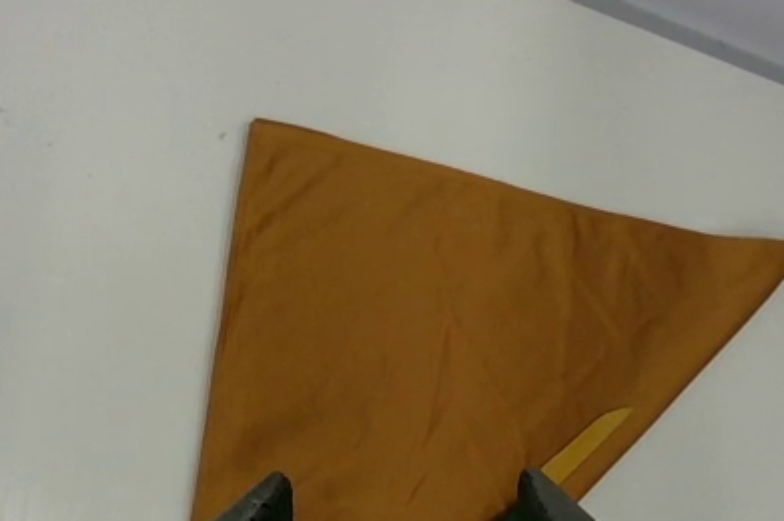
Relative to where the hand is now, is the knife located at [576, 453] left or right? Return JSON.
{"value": "right"}
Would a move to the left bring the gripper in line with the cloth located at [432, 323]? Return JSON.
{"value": false}
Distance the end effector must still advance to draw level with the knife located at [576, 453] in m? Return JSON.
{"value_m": 0.231}
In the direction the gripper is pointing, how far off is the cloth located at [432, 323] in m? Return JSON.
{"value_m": 0.289}
